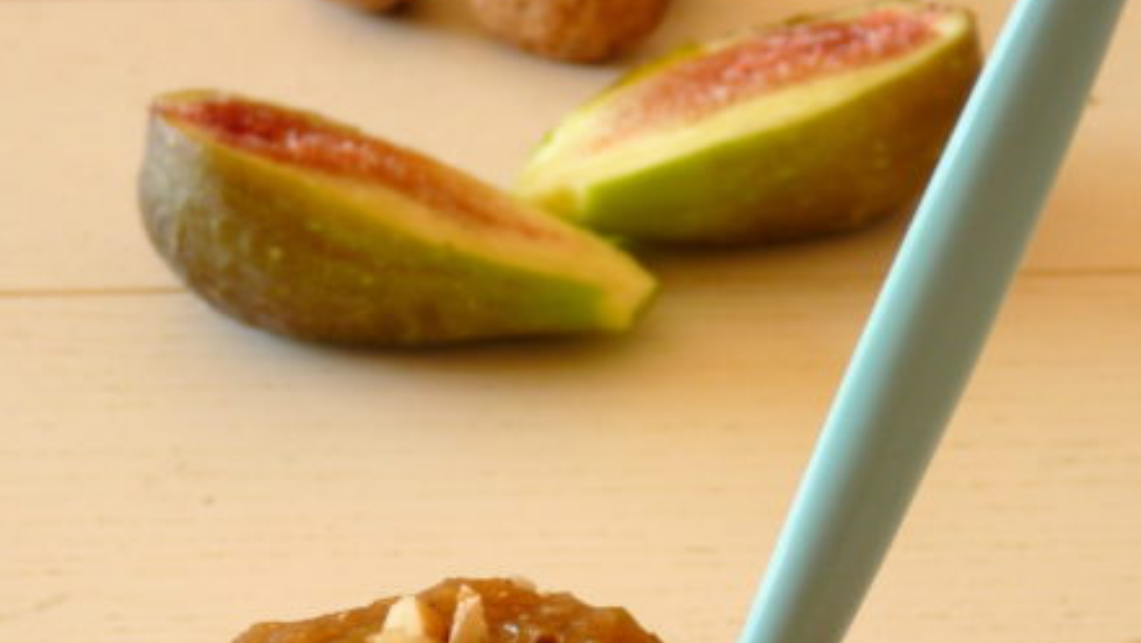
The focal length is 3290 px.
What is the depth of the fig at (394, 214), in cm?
43.5
